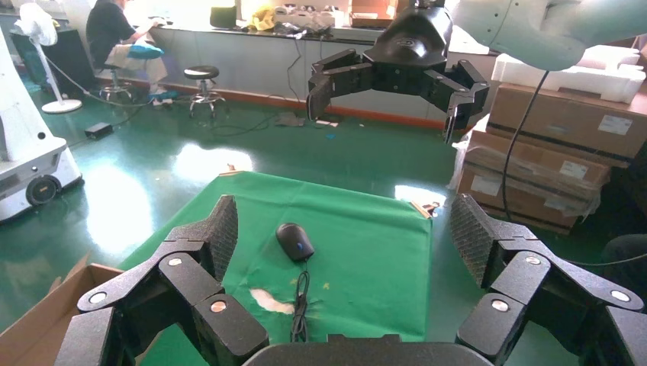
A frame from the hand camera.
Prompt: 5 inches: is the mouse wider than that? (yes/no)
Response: no

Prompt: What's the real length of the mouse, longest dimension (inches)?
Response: About 3.7 inches, I think.

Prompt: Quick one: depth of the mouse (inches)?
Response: 27.6 inches.

